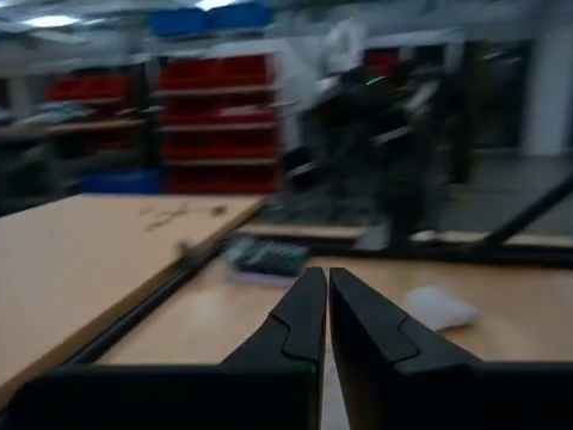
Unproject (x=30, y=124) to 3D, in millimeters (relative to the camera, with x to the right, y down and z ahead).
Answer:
(-1985, -699, 3022)

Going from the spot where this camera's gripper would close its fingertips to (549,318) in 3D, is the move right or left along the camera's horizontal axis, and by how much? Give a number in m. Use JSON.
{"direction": "right", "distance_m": 0.351}

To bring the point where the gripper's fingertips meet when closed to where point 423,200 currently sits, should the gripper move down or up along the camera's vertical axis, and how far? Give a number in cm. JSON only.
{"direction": "up", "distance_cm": 4.7}

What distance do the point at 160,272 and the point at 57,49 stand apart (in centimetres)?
440.6

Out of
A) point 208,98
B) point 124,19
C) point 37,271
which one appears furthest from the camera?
point 124,19

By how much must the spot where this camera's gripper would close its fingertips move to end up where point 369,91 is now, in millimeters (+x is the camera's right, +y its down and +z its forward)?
(105, -194, 435)

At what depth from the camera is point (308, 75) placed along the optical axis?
3.609 m

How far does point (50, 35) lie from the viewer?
4066mm

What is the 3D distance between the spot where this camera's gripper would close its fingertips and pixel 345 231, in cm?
77.9

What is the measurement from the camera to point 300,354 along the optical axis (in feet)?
0.202

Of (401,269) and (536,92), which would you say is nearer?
(401,269)

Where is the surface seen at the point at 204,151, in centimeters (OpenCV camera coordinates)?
(-72.8, -57.0, 347.6)

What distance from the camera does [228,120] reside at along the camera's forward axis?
3341 millimetres

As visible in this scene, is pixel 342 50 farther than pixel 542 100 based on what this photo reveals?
No

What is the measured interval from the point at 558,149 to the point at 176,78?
390.1 centimetres

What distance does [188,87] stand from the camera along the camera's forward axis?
11.062 ft

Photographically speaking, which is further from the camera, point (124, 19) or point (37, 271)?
point (124, 19)

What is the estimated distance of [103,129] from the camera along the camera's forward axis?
12.086 feet

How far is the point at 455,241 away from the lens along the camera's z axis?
0.758 m

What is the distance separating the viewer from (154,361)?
18.50 inches

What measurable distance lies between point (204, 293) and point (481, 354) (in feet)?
1.361

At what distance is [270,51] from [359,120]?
10.219 ft

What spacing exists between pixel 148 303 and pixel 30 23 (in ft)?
15.628

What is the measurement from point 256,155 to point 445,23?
236.7cm

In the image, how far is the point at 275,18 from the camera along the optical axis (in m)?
3.480

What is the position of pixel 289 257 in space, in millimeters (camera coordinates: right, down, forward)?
(6, 79, 721)

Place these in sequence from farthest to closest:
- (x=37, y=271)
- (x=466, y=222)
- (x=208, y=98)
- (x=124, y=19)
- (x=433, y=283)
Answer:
1. (x=124, y=19)
2. (x=208, y=98)
3. (x=466, y=222)
4. (x=37, y=271)
5. (x=433, y=283)
